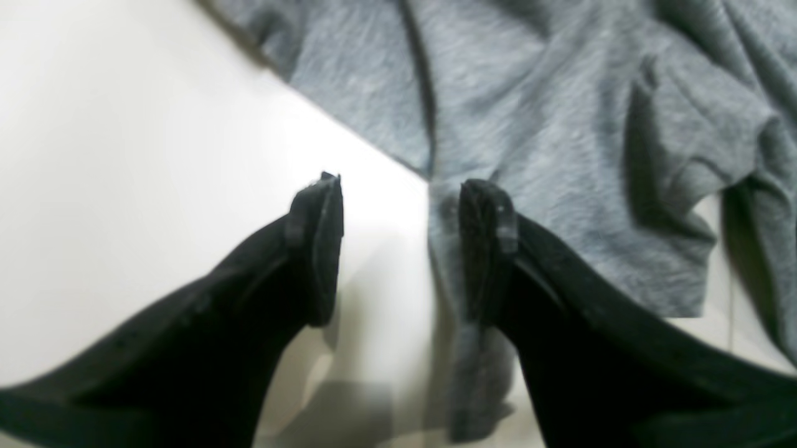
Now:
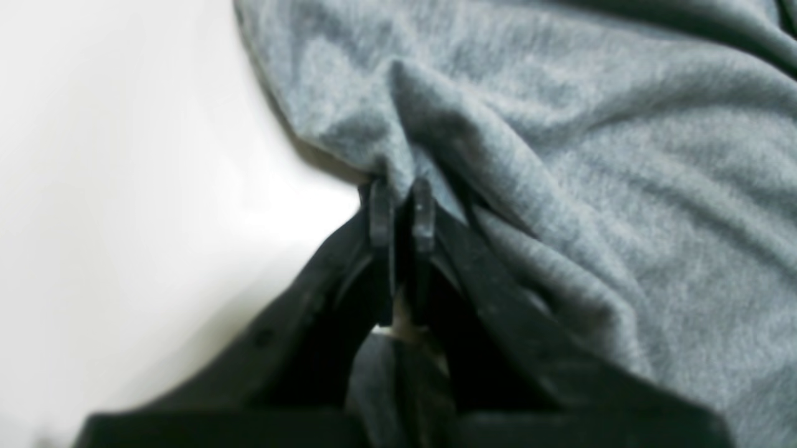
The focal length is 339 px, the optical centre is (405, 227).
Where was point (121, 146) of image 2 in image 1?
[205, 29]
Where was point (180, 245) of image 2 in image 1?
[260, 101]
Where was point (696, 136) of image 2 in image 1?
out of view
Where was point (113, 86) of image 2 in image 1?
out of view
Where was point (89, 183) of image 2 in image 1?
[189, 60]
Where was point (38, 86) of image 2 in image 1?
out of view
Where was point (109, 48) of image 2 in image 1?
out of view
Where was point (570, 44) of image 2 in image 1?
out of view
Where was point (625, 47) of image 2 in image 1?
out of view
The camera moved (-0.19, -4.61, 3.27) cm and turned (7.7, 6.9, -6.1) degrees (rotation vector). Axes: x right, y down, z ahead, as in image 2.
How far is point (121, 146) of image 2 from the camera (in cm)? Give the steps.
In image 1: (205, 29)
Lens distortion: small
With the camera's turn undone = (205, 29) rotated by (-7.7, -6.9, 6.1) degrees = (184, 52)
Parallax in y = 52 − 146 = -94 px
Pixels from centre = 52 − 227 = -175 px
Depth = (focal length × move down − pixels from centre × move ahead) / parallax = (339 × (-4.61) − (-175) × 3.27) / (-94) = (-1562.79 − (-572.25)) / (-94) = -990.54 / (-94) = 10.5 cm
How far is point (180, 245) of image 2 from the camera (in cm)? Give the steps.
In image 1: (260, 101)
Lens distortion: small
With the camera's turn undone = (260, 101) rotated by (-7.7, -6.9, 6.1) degrees = (229, 128)
Parallax in y = 128 − 245 = -117 px
Pixels from centre = 128 − 227 = -99 px
Depth = (focal length × move down − pixels from centre × move ahead) / parallax = (339 × (-4.61) − (-99) × 3.27) / (-117) = (-1562.79 − (-323.73)) / (-117) = -1239.06 / (-117) = 10.6 cm
